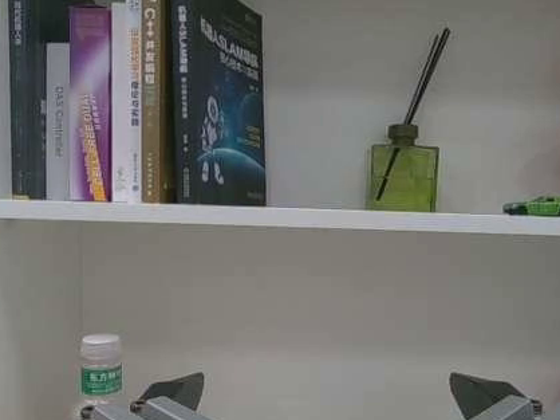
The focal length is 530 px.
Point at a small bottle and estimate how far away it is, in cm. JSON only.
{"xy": [403, 168], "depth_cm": 70.6}
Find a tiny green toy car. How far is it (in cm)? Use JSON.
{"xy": [541, 207], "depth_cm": 60.2}
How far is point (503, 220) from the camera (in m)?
0.516
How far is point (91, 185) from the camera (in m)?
0.564
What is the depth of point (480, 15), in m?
0.722
